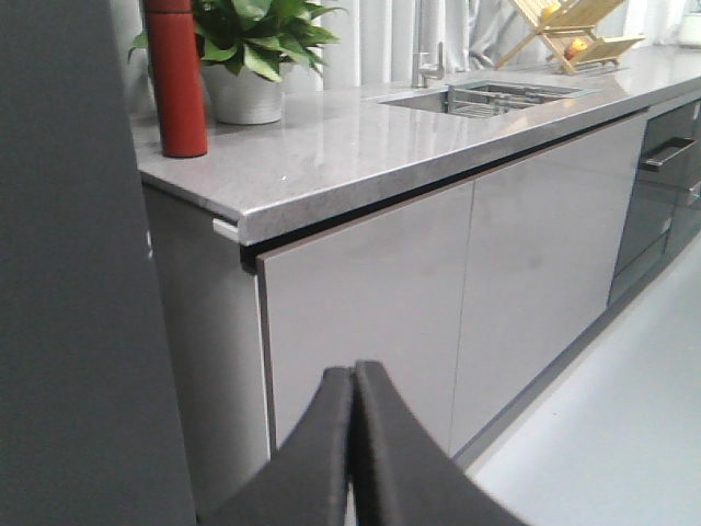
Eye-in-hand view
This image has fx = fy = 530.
Q: Find the distance between the dark-grey panel at (65,274) and the camera. No need to be exact.
A: 0.46 meters, roughly.
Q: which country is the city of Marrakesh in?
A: Marrakesh is in Morocco.
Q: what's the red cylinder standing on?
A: the grey countertop
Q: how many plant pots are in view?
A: There is one plant pot.
Q: Based on this photo, what's the distance between the potted plant at (246,43) and the red bottle at (176,76)? No need to be exact.
A: I'd say 0.21 meters.
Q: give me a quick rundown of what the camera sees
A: A long kitchen counter with a grey top and light cabinet fronts runs away from the camera. On it are a red cylinder, a leafy plant in a white pot, a sink with a faucet, and a wooden rack with round fruit-like items at the far end. A dark panel fills the left side and the dark gripper shows at the bottom.
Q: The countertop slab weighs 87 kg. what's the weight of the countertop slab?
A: The countertop slab weighs 87 kg.
Q: What's the depth of the potted plant at (246,43) in this frame? No need to be exact.
A: Around 0.96 meters.
